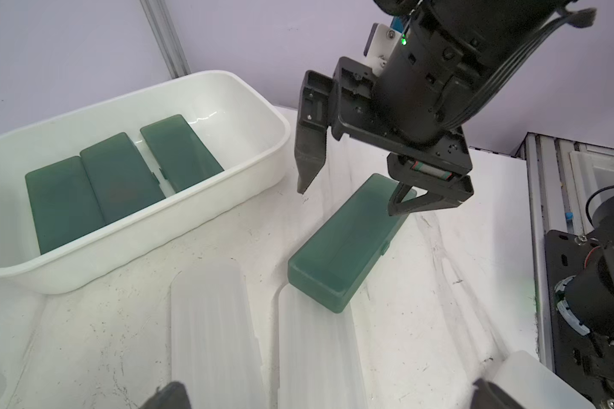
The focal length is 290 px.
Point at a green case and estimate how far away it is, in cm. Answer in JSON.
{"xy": [331, 263], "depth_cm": 29.4}
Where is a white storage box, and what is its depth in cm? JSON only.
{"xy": [241, 127], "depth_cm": 49.1}
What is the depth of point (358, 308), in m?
0.32
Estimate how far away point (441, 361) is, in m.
0.28
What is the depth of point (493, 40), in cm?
14.2
